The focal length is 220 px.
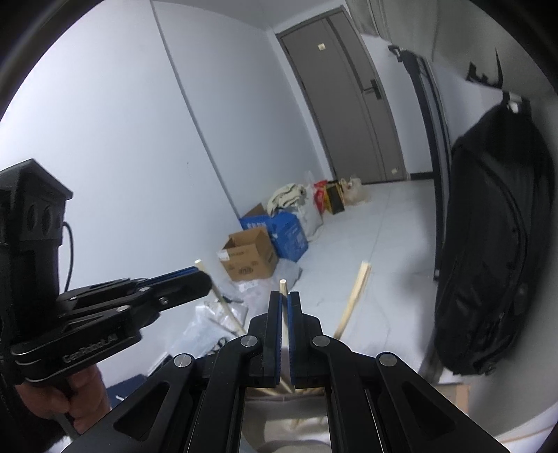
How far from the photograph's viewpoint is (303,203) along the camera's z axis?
1.447 m

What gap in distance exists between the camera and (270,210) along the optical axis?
56.13 inches

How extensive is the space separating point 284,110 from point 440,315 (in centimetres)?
207.8

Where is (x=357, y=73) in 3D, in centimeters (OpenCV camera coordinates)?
(71.1, -165.1, 154.0)

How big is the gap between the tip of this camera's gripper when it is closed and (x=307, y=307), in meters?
0.949

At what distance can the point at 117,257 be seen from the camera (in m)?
0.745

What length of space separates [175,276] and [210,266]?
111.7 cm

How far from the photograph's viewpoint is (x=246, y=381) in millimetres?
63

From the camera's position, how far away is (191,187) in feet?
3.536

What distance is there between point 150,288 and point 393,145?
2.323m

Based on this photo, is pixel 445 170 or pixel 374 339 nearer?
pixel 445 170

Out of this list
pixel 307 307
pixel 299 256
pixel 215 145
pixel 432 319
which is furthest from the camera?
pixel 299 256

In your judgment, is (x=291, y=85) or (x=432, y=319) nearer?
(x=432, y=319)

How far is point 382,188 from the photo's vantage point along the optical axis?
1.961m

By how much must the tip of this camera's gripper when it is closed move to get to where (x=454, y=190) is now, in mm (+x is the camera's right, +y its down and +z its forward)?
(284, -123, 140)

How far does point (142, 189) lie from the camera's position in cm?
84.5

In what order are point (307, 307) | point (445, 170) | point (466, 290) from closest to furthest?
point (466, 290)
point (445, 170)
point (307, 307)

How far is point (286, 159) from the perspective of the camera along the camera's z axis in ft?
5.959

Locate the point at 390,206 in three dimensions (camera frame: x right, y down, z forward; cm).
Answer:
(85.9, -28.4, 159.6)

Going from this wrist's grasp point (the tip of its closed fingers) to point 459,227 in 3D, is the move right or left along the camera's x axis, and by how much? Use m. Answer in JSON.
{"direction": "right", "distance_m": 0.272}

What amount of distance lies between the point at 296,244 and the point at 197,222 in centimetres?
63.5

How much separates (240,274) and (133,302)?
3.576ft

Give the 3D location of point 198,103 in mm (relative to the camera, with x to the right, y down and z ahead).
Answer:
(-545, -872, 1067)

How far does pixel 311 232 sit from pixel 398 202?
0.804 m

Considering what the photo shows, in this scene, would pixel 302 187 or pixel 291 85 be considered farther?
pixel 291 85

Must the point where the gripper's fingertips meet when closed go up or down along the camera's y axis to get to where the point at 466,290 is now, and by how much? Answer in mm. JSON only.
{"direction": "down", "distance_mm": 27}

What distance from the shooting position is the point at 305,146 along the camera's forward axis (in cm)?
208.8
